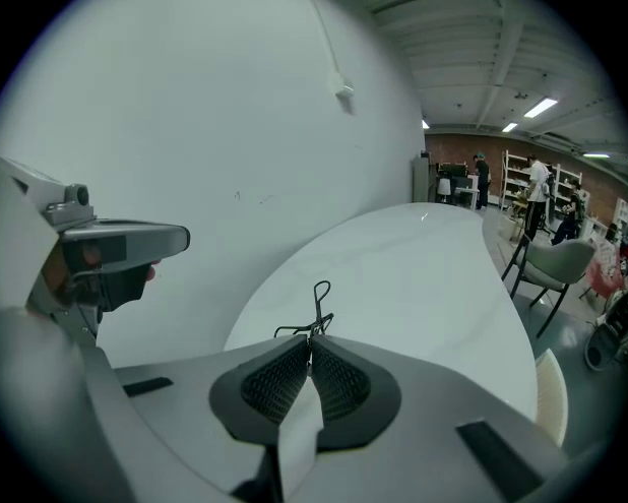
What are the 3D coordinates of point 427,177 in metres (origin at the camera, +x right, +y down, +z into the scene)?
(1.017, -0.677, 1.150)

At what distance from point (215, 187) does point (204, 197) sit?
35 mm

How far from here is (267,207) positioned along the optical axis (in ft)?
1.365

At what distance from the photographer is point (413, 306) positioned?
0.237 metres

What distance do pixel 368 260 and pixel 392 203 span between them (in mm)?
858

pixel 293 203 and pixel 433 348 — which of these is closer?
pixel 433 348

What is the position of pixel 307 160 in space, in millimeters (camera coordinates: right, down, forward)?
(-21, -300, 468)

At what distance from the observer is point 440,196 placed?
1661 millimetres

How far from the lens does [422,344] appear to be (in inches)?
6.89

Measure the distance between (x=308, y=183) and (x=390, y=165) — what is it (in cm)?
74.5

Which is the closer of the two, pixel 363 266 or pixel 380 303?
pixel 380 303

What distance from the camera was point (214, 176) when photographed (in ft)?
0.991

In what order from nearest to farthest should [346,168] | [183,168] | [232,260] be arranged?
[183,168]
[232,260]
[346,168]

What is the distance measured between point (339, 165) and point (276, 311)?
1.889ft

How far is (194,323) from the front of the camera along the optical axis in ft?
1.055

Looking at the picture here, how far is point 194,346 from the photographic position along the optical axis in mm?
322

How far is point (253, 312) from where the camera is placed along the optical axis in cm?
29.2

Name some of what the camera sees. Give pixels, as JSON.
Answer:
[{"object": "thin black wire clip", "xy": [319, 321]}]
